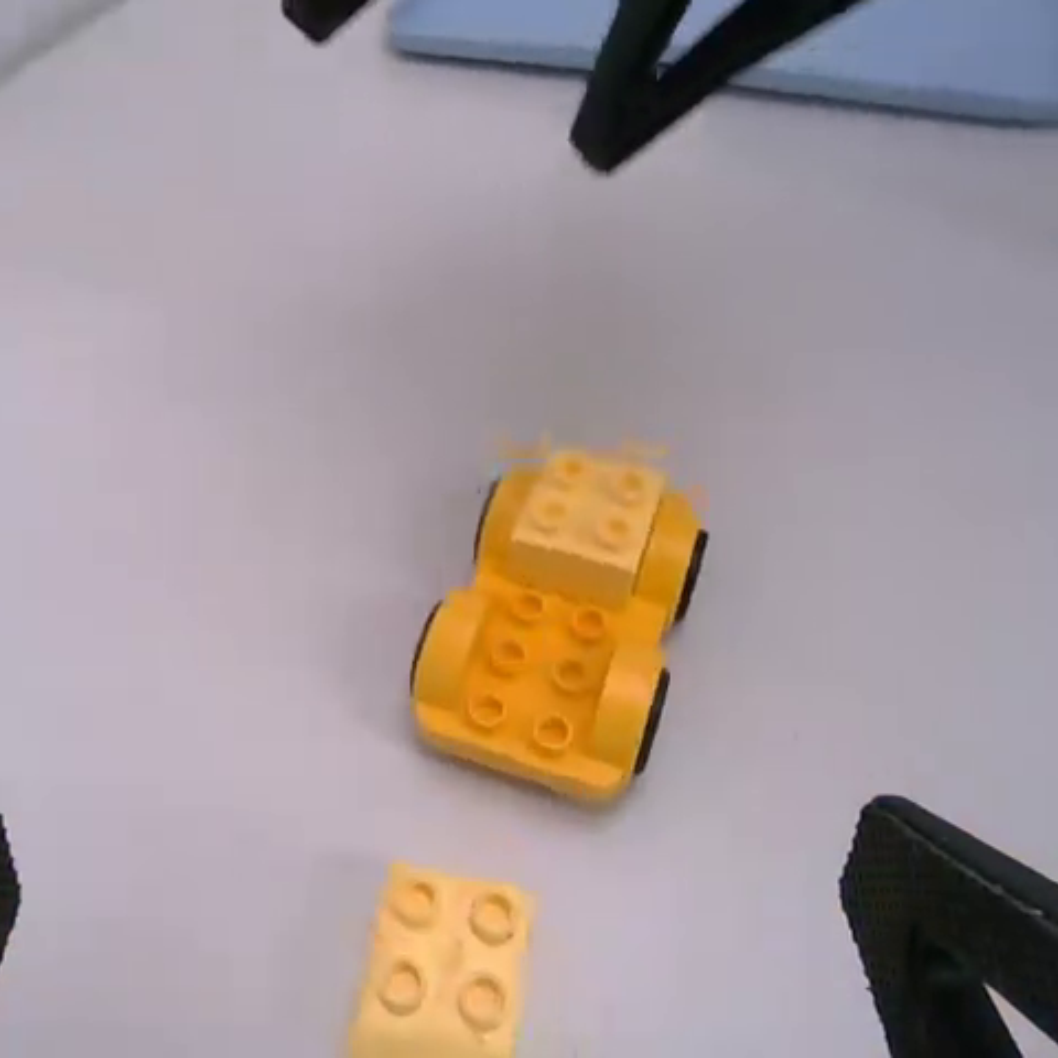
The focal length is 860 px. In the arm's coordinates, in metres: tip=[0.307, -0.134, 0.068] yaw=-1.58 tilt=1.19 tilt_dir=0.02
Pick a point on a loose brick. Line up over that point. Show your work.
Loose brick: pixel (441, 973)
Spot straight below the gripper: (477, 1029)
Error right in the image ≈ -0.006 m
Error up in the image ≈ 0.011 m
Image right, in the arm's axes = (cos(yaw), sin(yaw)) = (cos(-1.58), sin(-1.58)) = (-0.009, -1.000)
Image up, in the arm's axes = (-sin(yaw), cos(yaw)) = (1.000, -0.009)
Move = error right · image right + error up · image up = -0.006 · (-0.009, -1.000) + 0.011 · (1.000, -0.009) = (0.011, 0.006) m
Goal = tip + move = (0.307, -0.134) + (0.011, 0.006) = (0.318, -0.128) m
Distance to move = √(0.011² + 0.006²) = 0.013 m
Already lined up (within 0.02 m)? 0.013 < 0.02, so yes
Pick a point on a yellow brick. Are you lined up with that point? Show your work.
Yellow brick: pixel (589, 525)
Spot straight below the gripper: (477, 1029)
Error right in the image ≈ 0.033 m
Error up in the image ≈ 0.107 m
Image right, in the arm's axes = (cos(yaw), sin(yaw)) = (cos(-1.58), sin(-1.58)) = (-0.009, -1.000)
Image up, in the arm's axes = (-sin(yaw), cos(yaw)) = (1.000, -0.009)
Move = error right · image right + error up · image up = 0.033 · (-0.009, -1.000) + 0.107 · (1.000, -0.009) = (0.107, -0.034) m
Goal = tip + move = (0.307, -0.134) + (0.107, -0.034) = (0.414, -0.168) m
Distance to move = √(0.107² + (-0.034)²) = 0.112 m
Lined up (within 0.02 m)? 0.112 ≥ 0.02, so no
